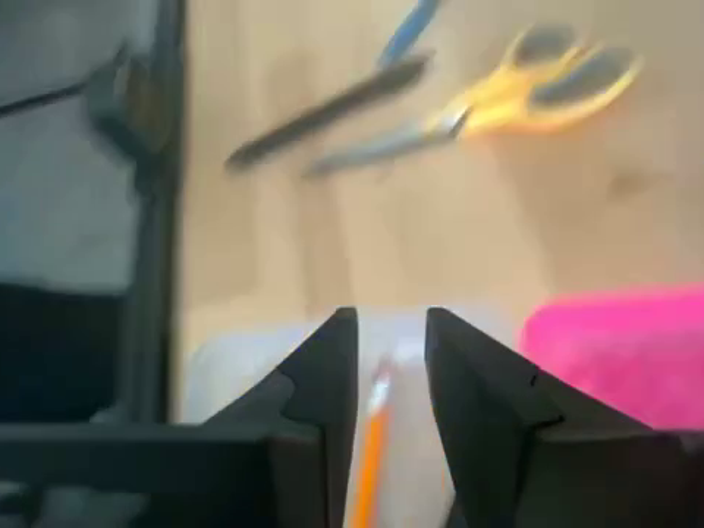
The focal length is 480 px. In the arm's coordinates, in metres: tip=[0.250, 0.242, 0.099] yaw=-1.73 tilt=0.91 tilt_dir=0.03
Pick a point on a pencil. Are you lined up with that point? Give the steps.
Pencil: at (370, 439)
Going straight down, the gripper lands at: (431, 434)
Offset right in the image: about -0.026 m
Offset up in the image: about -0.001 m
Image right, in the arm's axes = (cos(yaw), sin(yaw)) = (cos(-1.73), sin(-1.73)) = (-0.159, -0.987)
Image up, in the arm's axes = (-sin(yaw), cos(yaw)) = (0.987, -0.159)
Move = offset right * image right + offset up * image up = -0.026 * (-0.159, -0.987) + (-0.001) * (0.987, -0.159) = (0.003, 0.026) m
Goal = tip + move = (0.250, 0.242) + (0.003, 0.026) = (0.253, 0.268) m
Length of the move = sqrt(0.003^2 + 0.026^2) = 0.026 m
Lined up (within 0.02 m)? 0.026 >= 0.02, so no
